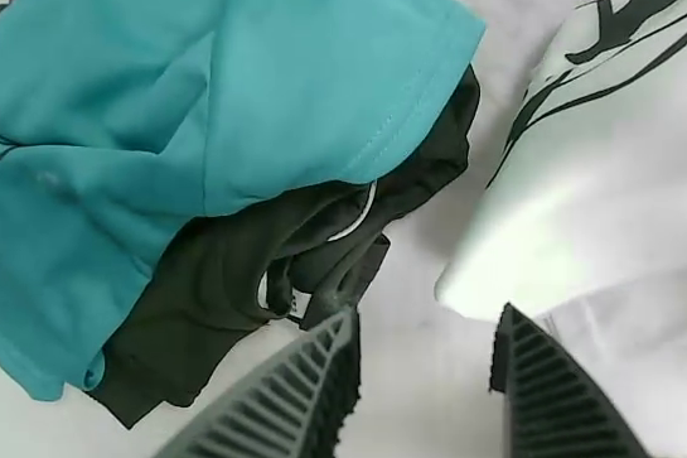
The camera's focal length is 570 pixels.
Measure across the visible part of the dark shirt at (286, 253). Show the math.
Actual span ≈ 19.2 cm
Edge pixels: (104, 365), (468, 143)
Apparent span = √((468 − 104)² + (365 − 143)²) = 426 px
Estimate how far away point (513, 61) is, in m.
0.24
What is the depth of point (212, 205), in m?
0.19
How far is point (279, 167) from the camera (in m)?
0.19
